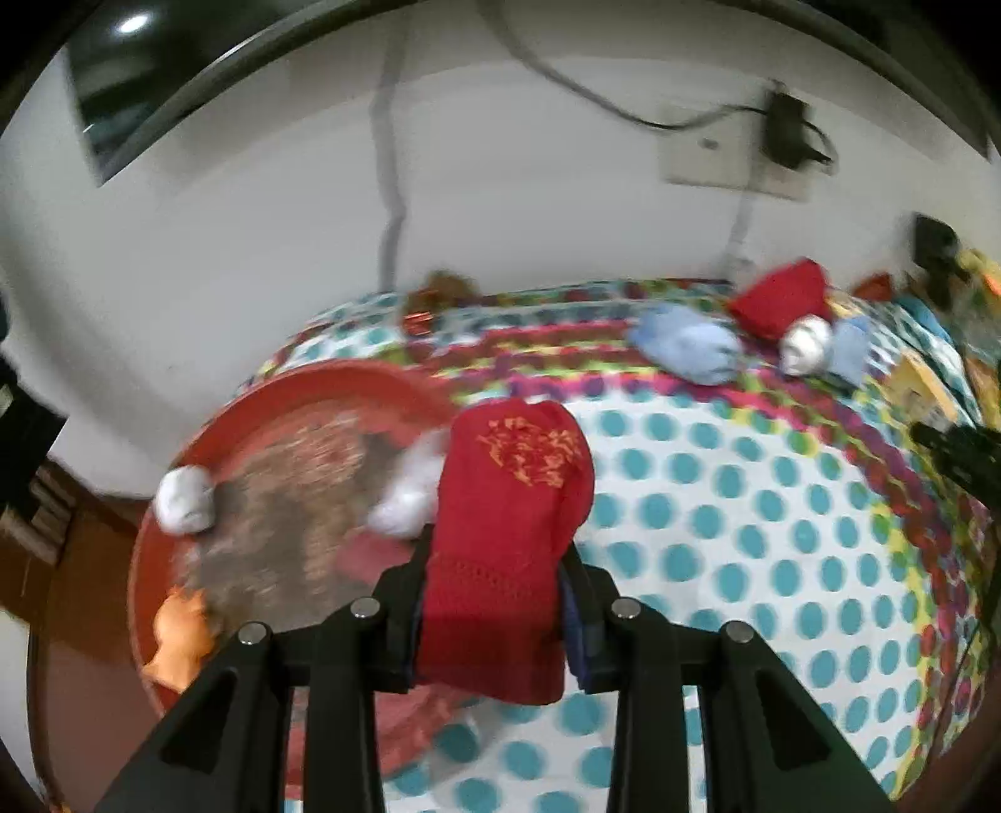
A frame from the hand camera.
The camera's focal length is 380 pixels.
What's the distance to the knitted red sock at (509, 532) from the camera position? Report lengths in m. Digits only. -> 0.095
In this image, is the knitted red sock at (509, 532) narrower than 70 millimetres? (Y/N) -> Y
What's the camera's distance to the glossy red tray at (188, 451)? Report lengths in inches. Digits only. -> 10.9
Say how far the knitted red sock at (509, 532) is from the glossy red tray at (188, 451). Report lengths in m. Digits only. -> 0.343
